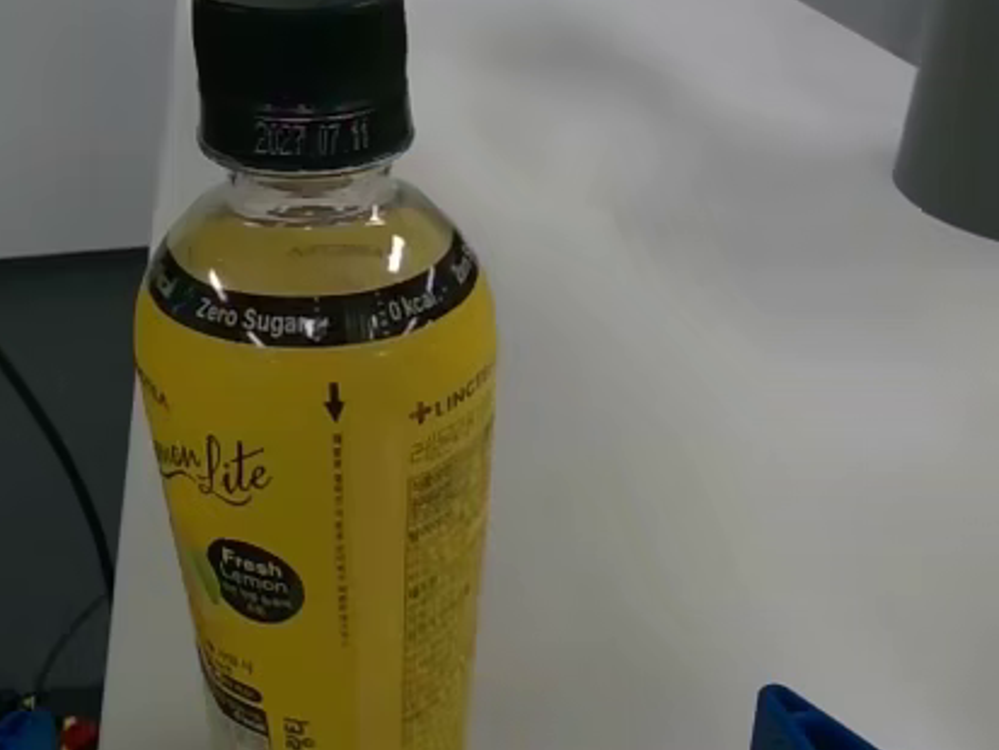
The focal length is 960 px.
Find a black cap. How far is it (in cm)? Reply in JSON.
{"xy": [274, 66], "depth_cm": 12.6}
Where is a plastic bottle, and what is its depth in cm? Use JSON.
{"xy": [320, 378], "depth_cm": 14.0}
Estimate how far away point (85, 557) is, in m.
1.342
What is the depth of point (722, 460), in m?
0.378
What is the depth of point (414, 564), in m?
0.169
